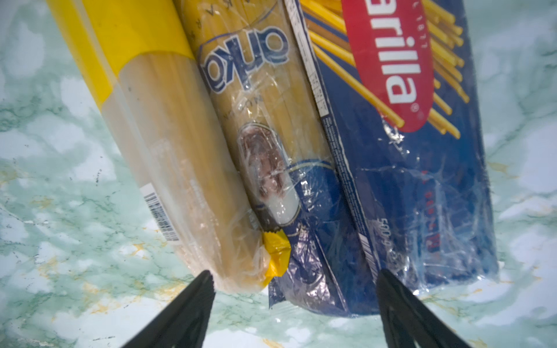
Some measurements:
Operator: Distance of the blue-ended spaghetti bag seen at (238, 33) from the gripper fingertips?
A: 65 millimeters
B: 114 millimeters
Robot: B
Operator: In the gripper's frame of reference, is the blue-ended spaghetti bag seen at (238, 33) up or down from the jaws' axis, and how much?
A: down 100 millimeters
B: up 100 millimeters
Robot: B
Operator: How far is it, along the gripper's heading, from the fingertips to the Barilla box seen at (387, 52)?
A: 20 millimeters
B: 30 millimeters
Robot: B
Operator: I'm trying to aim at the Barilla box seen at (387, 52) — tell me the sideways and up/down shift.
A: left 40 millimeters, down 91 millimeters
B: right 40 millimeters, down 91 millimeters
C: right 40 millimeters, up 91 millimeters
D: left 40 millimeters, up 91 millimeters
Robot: C
